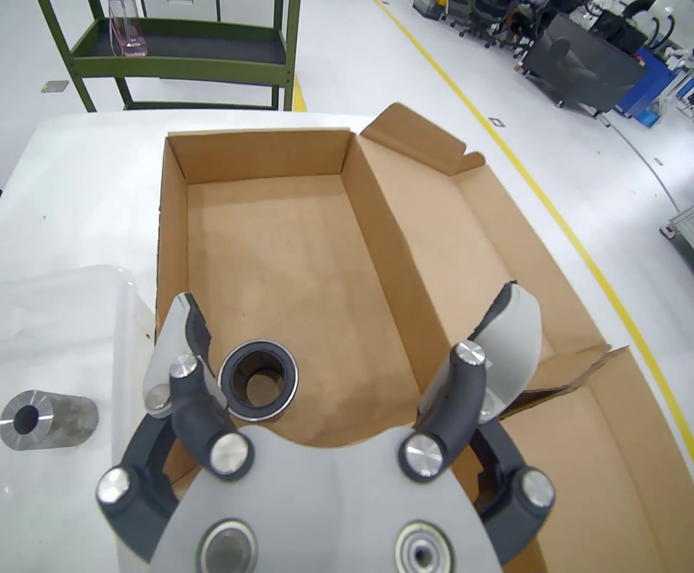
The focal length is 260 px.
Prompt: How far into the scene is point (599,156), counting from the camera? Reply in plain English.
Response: The range from the camera to point (599,156) is 1.87 metres.

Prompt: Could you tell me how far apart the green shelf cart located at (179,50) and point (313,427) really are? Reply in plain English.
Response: Measured point to point, the green shelf cart located at (179,50) and point (313,427) are 1.19 metres apart.

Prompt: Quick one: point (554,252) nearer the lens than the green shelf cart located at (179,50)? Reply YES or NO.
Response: NO.

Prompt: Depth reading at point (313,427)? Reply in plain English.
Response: Point (313,427) lies at roughly 0.21 metres from the camera.

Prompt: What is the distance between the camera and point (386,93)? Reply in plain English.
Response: From the viewpoint of this photo, point (386,93) is 1.70 metres away.

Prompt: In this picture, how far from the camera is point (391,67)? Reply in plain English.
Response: The z-distance from the camera to point (391,67) is 1.92 metres.

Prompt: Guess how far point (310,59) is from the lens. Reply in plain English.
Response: Along the camera's viewing axis, point (310,59) is 1.77 metres out.

